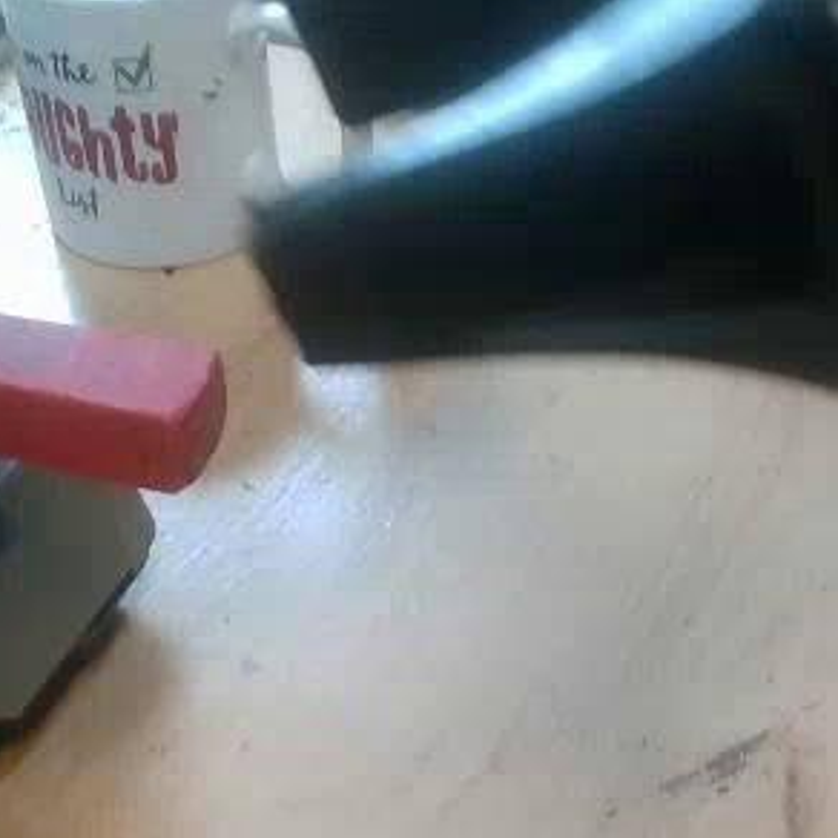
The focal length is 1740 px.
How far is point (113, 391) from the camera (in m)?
0.27
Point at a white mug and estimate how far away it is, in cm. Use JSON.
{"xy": [139, 24], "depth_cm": 51.8}
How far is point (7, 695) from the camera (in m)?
0.40
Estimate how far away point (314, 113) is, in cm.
65.9
